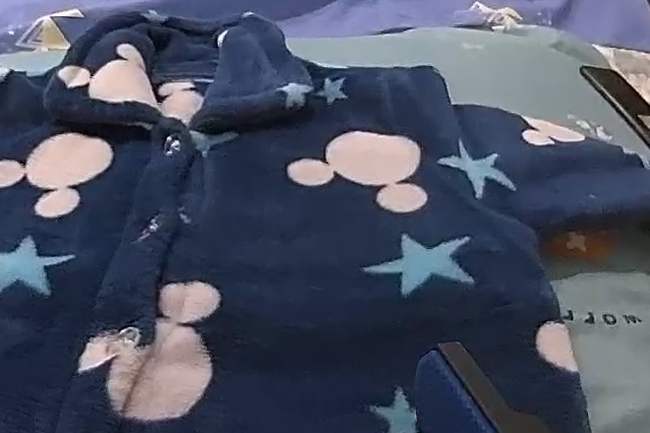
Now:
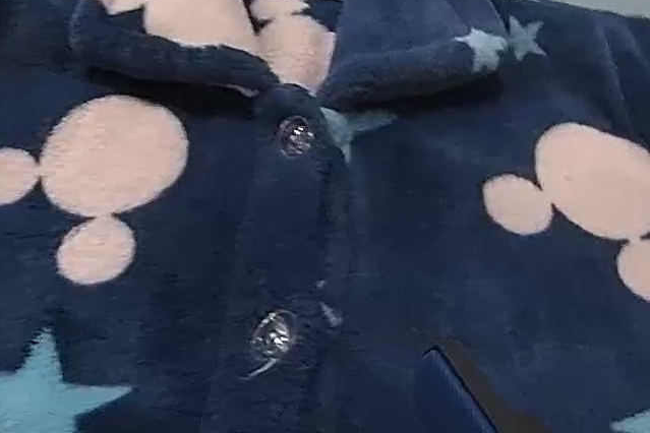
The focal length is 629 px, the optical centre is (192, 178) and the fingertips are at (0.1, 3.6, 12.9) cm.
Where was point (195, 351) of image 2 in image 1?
[109, 237]
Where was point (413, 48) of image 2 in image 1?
[248, 96]
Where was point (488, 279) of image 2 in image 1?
[285, 206]
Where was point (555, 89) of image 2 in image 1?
[349, 115]
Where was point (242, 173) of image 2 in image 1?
[141, 164]
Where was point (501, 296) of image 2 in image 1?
[293, 213]
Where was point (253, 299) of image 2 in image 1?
[142, 214]
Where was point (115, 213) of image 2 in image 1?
[68, 186]
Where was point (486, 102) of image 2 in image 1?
[298, 124]
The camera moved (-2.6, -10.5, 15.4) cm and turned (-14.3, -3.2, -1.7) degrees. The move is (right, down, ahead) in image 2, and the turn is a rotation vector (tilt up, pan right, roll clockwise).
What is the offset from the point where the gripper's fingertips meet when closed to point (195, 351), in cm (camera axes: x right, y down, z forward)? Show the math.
Match in image 1: (109, 237)
Lens distortion: small
With the camera's turn undone = (109, 237) rotated by (14.3, 3.2, 1.7) degrees = (145, 77)
Disparity in y = 77 - 351 = -274 px
Pixels from centre = 77 - 178 = -101 px
Depth = (focal length × move down - pixels from centre × move ahead) / disparity = (629 × (-10.5) - (-101) × 15.4) / (-274) = (-6604.5 - (-1555.4)) / (-274) = -5049.1 / (-274) = 18.4 cm
Right of the camera = (x - centre x) × depth / focal length = (195 - 192) × 18.4 / 629 = 0.1 cm
Down from the camera = (y - centre y) × depth / focal length = (351 - 178) × 18.4 / 629 = 5.1 cm
Offset = (right, down, depth) - fingertips = (0.1, 5.1, 18.4) - (0.1, 3.6, 12.9) = (0.0, 1.5, 5.5) cm
Would the fingertips close on that exact spot? no
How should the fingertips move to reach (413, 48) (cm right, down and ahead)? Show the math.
Match in image 1: (248, 96)
Lens distortion: too large to triangulate
Depth by eye ≈ 24.5 cm
Right of the camera ≈ 9.1 cm
Down from the camera ≈ -5.4 cm
Offset = (right, down, depth) - fingertips = (9.1, -5.4, 24.5) - (0.1, 3.6, 12.9) = (9.0, -9.0, 11.6) cm
Would the fingertips close on that exact spot? no
